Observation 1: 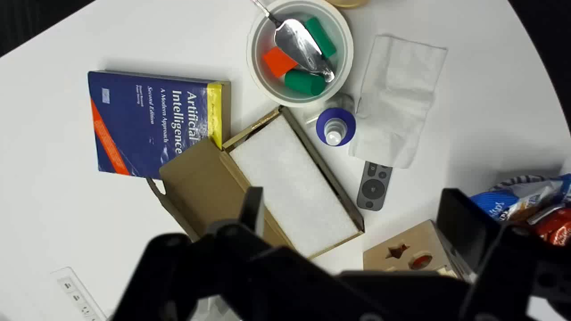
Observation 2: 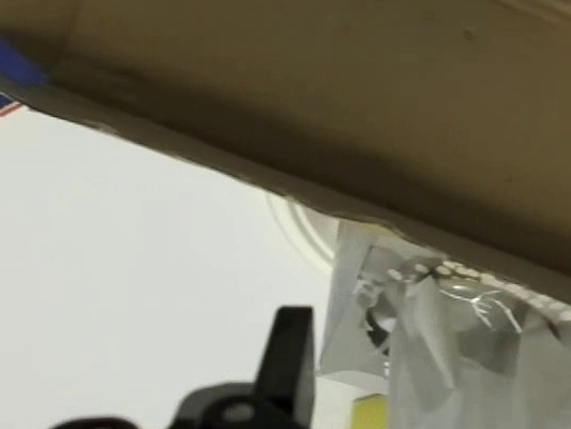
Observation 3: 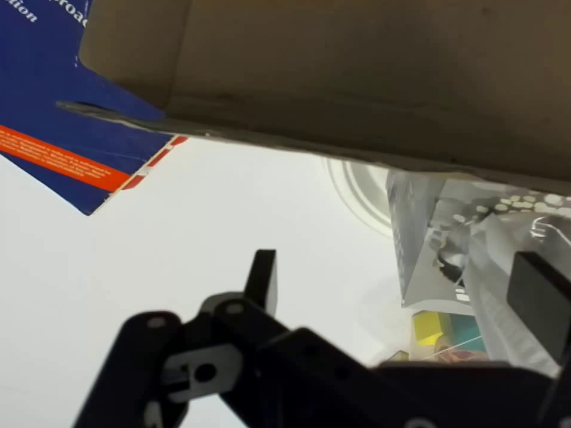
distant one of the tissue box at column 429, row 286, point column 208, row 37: the tissue box at column 429, row 286
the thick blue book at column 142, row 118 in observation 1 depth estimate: 567 mm
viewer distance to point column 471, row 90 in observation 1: 493 mm
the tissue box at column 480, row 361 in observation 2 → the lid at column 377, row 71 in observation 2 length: 127 mm
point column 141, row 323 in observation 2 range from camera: 546 mm
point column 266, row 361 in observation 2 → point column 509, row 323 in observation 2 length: 227 mm
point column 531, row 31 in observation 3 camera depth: 213 mm
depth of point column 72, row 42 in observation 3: 282 mm
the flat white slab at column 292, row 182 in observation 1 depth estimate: 555 mm
